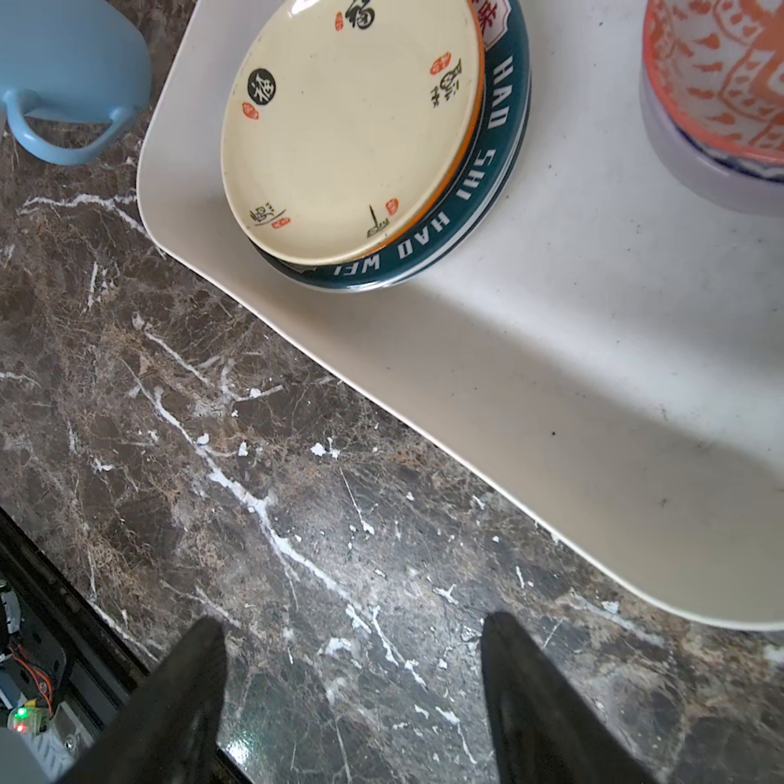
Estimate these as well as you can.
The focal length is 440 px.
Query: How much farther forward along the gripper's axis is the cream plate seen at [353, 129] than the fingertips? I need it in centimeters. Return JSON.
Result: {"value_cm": 21.5}
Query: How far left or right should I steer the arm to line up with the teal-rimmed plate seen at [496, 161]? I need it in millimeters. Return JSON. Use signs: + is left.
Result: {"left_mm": -71}
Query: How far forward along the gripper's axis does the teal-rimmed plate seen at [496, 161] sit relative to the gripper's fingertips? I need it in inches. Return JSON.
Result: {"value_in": 6.8}
